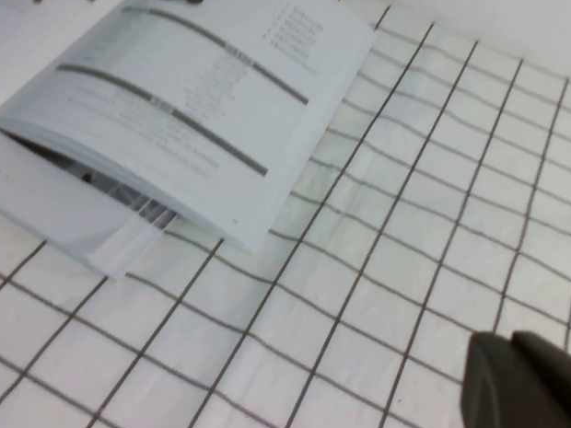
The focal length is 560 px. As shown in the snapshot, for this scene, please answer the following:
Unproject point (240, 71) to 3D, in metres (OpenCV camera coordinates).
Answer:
(-0.037, -0.117, 0.461)

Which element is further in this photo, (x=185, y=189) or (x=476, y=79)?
(x=476, y=79)

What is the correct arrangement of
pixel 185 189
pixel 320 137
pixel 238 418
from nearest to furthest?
pixel 238 418
pixel 185 189
pixel 320 137

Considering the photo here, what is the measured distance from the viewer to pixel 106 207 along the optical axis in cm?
37.7

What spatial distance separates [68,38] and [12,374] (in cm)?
26.8

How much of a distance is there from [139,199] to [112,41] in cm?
14.2

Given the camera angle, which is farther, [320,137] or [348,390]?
[320,137]

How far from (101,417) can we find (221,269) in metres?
0.12

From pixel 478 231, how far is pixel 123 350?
0.911ft

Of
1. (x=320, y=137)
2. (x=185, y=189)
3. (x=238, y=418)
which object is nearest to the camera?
(x=238, y=418)

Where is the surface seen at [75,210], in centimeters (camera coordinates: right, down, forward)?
(-14.0, -0.2, 37.3)

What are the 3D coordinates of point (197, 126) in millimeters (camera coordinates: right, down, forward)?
(-65, -65, 417)

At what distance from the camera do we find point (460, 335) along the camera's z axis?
0.38 meters

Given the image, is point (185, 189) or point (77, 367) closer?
point (77, 367)

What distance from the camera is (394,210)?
43.6cm

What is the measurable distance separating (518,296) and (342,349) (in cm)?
14.5

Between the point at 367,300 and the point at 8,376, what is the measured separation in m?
0.23

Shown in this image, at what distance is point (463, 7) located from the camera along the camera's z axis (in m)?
0.57

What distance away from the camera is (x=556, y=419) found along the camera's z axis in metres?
0.08

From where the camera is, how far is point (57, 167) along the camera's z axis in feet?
1.27

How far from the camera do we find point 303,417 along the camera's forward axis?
0.33 metres

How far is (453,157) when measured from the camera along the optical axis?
0.48 meters

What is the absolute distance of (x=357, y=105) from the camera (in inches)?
19.71
